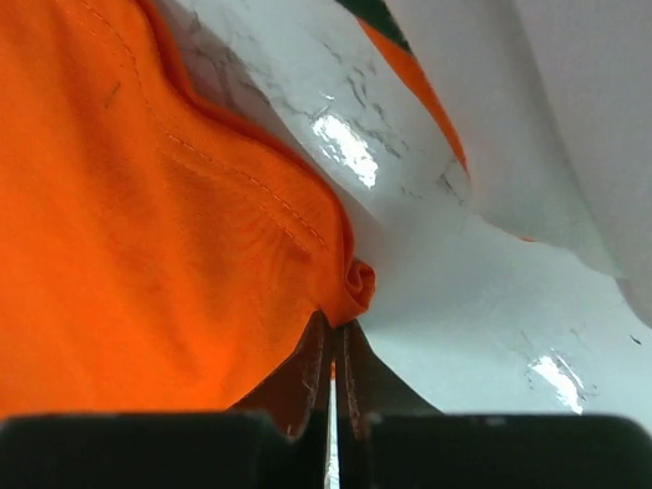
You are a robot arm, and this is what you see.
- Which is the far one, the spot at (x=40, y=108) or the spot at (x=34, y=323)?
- The spot at (x=34, y=323)
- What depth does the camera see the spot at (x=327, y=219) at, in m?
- 0.129 m
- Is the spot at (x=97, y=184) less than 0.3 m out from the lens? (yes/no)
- Yes
